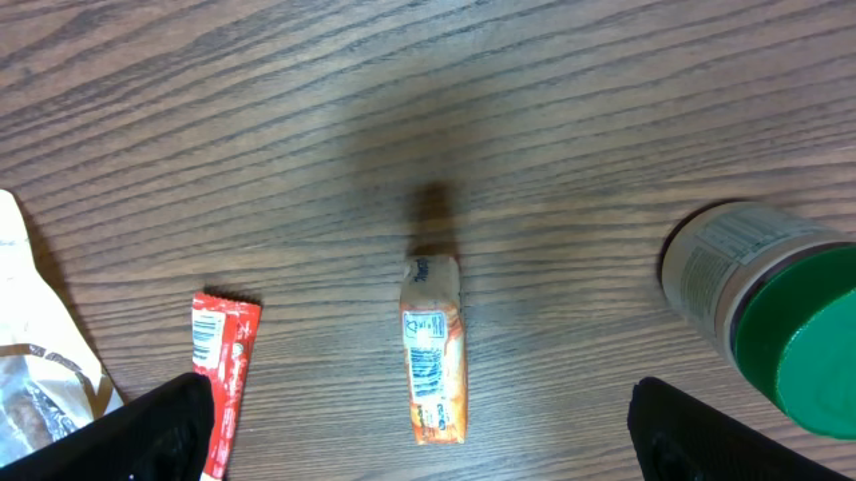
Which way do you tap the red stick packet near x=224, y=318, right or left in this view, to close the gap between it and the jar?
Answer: Right.
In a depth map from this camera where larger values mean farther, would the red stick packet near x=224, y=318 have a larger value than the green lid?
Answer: Yes.
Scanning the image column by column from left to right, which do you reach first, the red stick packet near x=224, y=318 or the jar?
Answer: The red stick packet.
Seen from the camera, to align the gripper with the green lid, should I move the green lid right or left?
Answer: Left.
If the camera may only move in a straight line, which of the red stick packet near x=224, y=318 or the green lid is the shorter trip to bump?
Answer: The green lid.
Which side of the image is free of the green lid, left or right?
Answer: Left.
